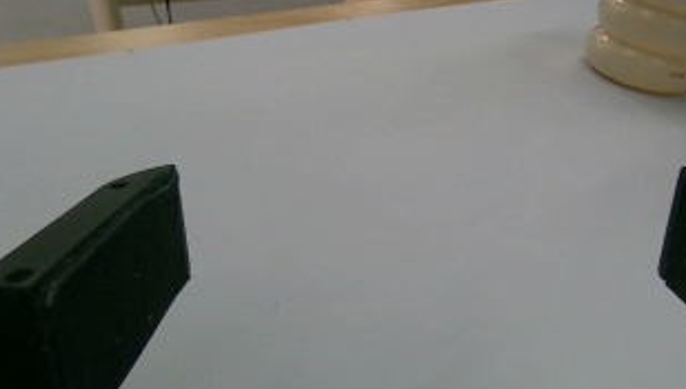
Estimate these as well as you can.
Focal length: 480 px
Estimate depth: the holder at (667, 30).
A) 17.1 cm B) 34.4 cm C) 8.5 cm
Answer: B
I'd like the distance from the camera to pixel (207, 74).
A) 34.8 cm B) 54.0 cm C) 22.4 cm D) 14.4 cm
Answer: A
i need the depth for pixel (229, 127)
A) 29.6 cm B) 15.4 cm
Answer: A
